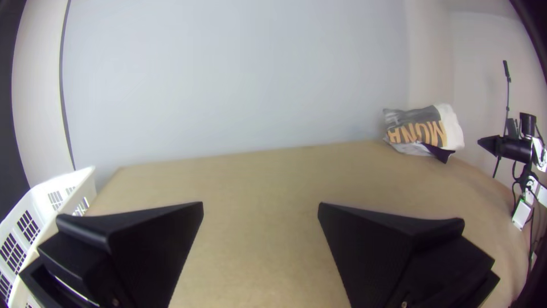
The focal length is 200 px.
Input: Measure how far the spot at (224, 109) and the spot at (374, 207) are from each other. Give it in centimeters. Number only.
Output: 59.3
Input: What's the camera's distance to the spot at (404, 250) in centimeters? Number only.
Output: 4.3
Input: How far away from the viewer does the spot at (374, 207) sit in centimeters? Number only.
Output: 30.0
Input: I'd like to know the distance between the spot at (404, 250) and the spot at (235, 45). Give it in centimeters. Number only.
Output: 73.9
Input: Which would the camera see as farther away: the spot at (302, 210) or the spot at (303, 81)?
Output: spot at (303, 81)
Input: At what distance from the camera does the spot at (288, 52) appear in centimeters? Number only.
Output: 68.4
Input: What's the z-distance of the spot at (224, 109) from the camera in centimeters? Number only.
Output: 71.0
Input: Can you tell how far the spot at (235, 45) is from the camera in centimeters? Number only.
Output: 62.5
